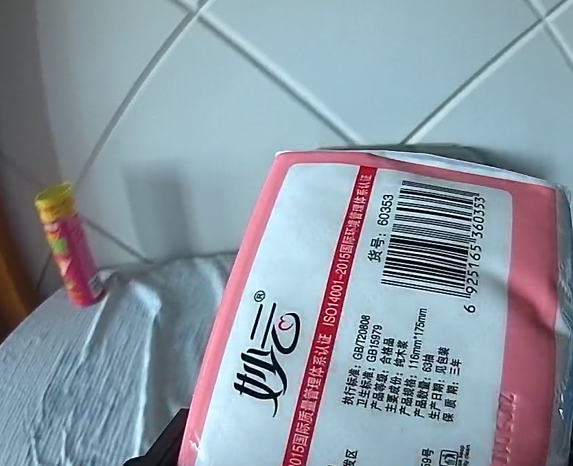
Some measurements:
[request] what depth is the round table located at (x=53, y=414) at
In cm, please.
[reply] 47.6 cm
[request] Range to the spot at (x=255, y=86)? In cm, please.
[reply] 67.3 cm
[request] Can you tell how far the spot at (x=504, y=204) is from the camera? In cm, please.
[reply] 9.5 cm
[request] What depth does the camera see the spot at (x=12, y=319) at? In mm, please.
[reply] 732 mm
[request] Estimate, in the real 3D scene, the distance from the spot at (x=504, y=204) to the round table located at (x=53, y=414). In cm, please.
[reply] 58.9 cm
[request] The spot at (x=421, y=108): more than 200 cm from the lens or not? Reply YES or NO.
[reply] NO
